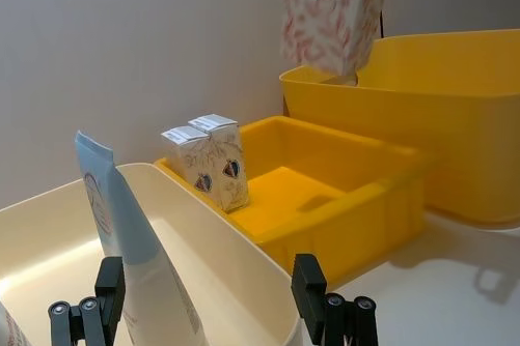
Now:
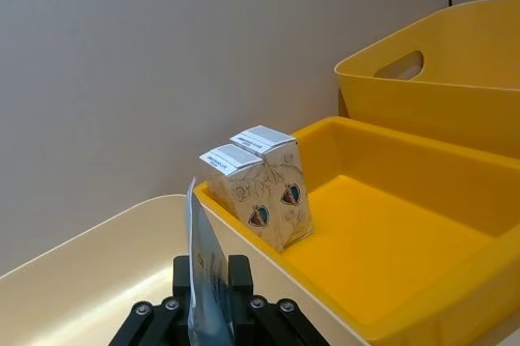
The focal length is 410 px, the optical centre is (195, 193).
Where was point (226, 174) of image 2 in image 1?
[178, 144]
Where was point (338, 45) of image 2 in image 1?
[286, 58]
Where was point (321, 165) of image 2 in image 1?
[265, 155]
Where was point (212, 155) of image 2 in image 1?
[171, 132]
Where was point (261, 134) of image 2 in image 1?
[212, 118]
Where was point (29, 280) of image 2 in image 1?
[8, 222]
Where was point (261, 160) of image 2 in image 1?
[207, 135]
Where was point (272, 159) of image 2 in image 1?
[217, 136]
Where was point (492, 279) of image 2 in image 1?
[349, 211]
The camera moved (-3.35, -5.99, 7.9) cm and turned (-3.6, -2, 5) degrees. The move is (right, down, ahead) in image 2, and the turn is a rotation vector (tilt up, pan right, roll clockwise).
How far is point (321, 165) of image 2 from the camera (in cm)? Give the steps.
Match in image 1: (265, 155)
Lens distortion: small
With the camera's turn undone = (265, 155) rotated by (3.6, 2, -5) degrees = (276, 122)
Shift in x = 276 - 321 = -45 px
Pixels from centre = 276 - 195 = 81 px
Depth = (focal length * move right - pixels from centre * move ahead) / shift = (410 * (-3.35) - 81 * 7.9) / (-45) = (-1373.5 - 639.9) / (-45) = -2013.4 / (-45) = 44.7 cm
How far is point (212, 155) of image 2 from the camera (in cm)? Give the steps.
Match in image 1: (171, 132)
Lens distortion: small
With the camera's turn undone = (171, 132) rotated by (3.6, 2, -5) degrees = (179, 107)
Shift in y = 107 - 155 = -48 px
Pixels from centre = 107 - 193 = -86 px
Depth = (focal length * move down - pixels from centre * move ahead) / shift = (410 * (-5.99) - (-86) * 7.9) / (-48) = (-2455.9 - (-679.4)) / (-48) = -1776.5 / (-48) = 37.0 cm
